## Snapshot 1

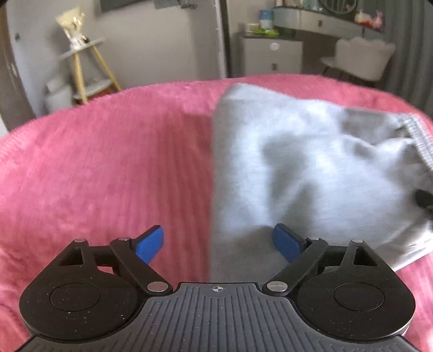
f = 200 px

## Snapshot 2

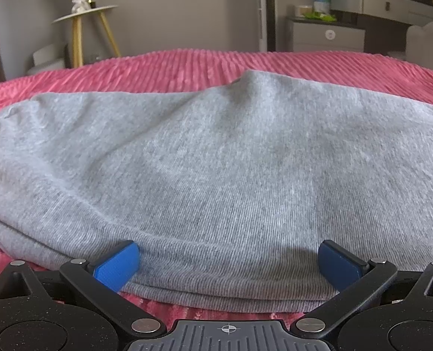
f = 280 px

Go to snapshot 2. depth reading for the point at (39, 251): 0.138 metres
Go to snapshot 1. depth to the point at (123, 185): 0.243 metres
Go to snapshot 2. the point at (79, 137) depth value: 0.237 metres
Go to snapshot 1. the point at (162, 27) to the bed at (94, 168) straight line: 1.588 metres
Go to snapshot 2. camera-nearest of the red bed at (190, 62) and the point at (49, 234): the point at (49, 234)
